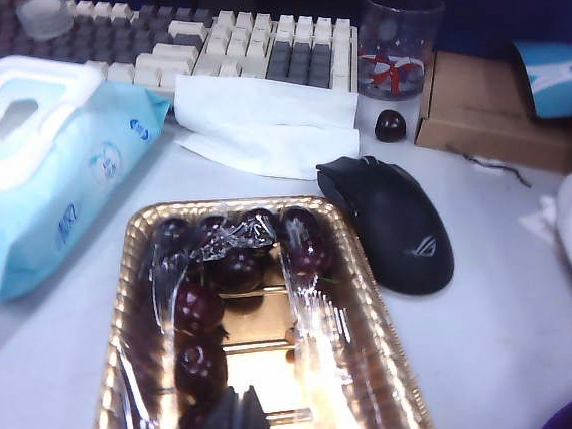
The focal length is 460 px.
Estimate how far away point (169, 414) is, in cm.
21.2
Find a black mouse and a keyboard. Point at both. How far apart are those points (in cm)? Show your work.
Black mouse: at (393, 226), depth ≈ 28.3 cm
Keyboard: at (258, 46), depth ≈ 44.0 cm
Difference across the image ≈ 19.2 cm
Depth difference = 44.0 − 28.3 = 15.7 cm
Distance = √(difference across the image² + depth difference²) = √(19.2² + 15.7²) = 24.8 cm
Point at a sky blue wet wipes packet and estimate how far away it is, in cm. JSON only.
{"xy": [51, 181], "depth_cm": 26.6}
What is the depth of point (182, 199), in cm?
33.9
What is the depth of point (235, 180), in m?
0.36
